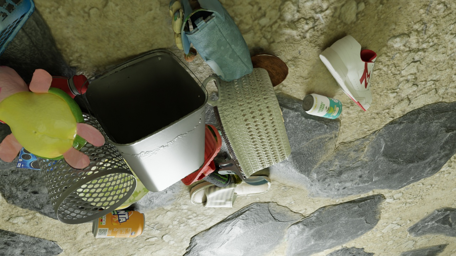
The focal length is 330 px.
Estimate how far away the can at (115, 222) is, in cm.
98.8
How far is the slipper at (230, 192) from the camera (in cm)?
105.2
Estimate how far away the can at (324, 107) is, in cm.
86.7
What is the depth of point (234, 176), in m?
0.969
